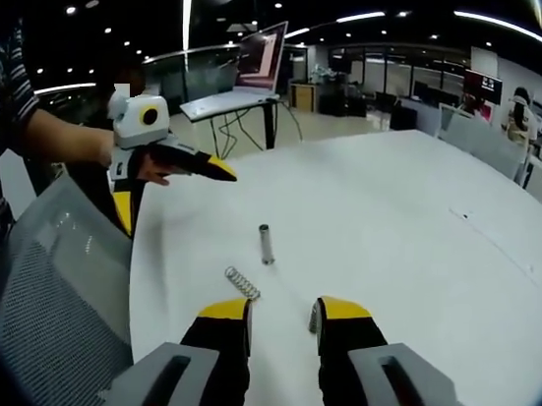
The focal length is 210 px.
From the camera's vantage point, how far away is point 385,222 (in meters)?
0.305

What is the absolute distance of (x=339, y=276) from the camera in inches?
9.09

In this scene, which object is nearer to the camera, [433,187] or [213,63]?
[433,187]

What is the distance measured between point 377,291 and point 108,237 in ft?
1.279

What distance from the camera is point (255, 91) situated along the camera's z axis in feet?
2.022

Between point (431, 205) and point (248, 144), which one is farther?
point (248, 144)

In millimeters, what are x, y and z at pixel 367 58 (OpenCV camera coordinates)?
(2427, -3738, 3968)

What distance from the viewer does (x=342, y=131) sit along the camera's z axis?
11.816 ft

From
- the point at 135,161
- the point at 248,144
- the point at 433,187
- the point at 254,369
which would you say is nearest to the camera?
the point at 254,369

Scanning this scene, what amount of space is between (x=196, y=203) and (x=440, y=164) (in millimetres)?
713

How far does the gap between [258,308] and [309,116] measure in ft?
16.344

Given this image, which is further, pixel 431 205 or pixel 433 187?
pixel 433 187

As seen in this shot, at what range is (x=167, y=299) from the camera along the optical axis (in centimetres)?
21.3

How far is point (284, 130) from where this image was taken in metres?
3.609

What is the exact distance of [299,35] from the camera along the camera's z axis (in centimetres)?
425.8

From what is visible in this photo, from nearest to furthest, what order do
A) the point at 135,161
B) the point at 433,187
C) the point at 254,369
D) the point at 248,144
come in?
the point at 254,369, the point at 135,161, the point at 433,187, the point at 248,144

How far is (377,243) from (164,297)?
0.975ft

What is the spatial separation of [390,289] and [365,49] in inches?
233.17

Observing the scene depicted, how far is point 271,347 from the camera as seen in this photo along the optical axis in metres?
0.166

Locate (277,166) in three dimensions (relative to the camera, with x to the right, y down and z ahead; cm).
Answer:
(1.7, -8.9, 50.2)

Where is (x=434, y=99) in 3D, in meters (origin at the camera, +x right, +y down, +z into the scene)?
(3.595, -2.342, 3.129)

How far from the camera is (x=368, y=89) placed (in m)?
4.351

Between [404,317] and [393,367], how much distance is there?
7.18 inches
